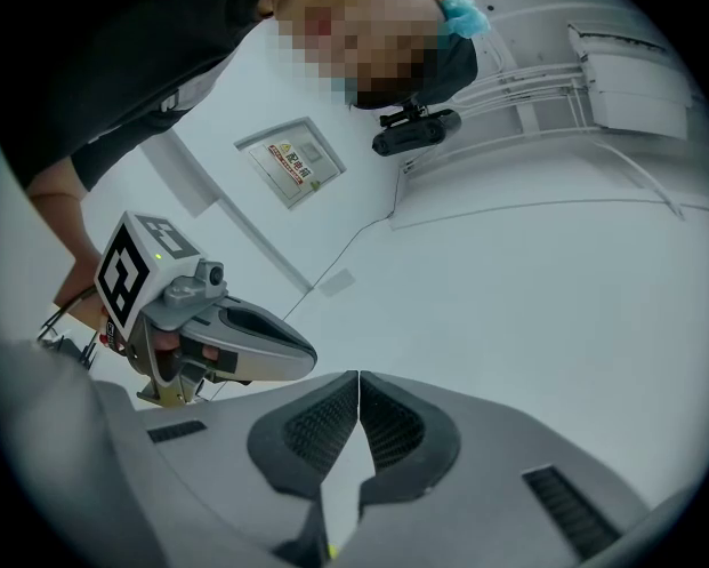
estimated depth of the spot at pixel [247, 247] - 76 cm.
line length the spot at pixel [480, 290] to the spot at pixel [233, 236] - 104 cm.
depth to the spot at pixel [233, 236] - 71 cm.
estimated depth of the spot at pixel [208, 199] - 65 cm.
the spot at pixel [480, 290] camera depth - 49 cm.
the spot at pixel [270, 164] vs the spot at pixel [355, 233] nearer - The spot at pixel [270, 164].
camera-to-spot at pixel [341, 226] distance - 107 cm.
